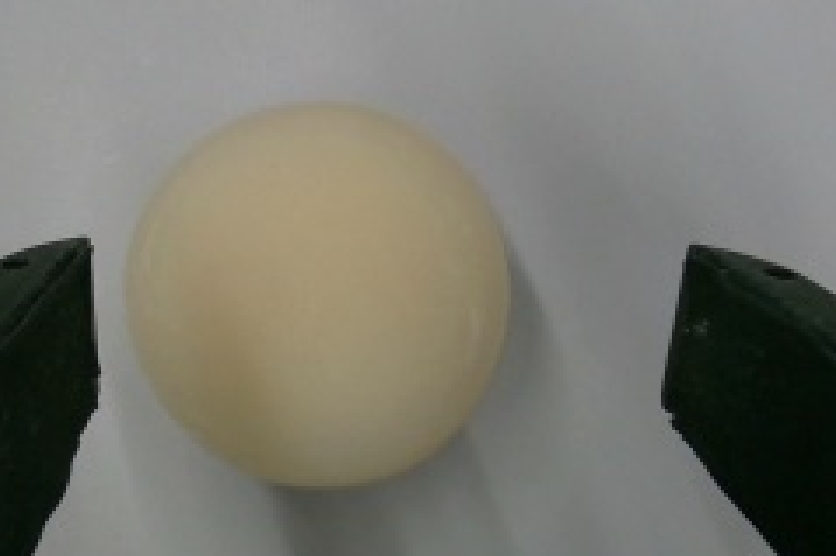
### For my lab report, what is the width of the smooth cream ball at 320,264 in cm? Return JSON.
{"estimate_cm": 6.5}

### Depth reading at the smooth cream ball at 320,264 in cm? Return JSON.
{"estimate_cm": 12.5}

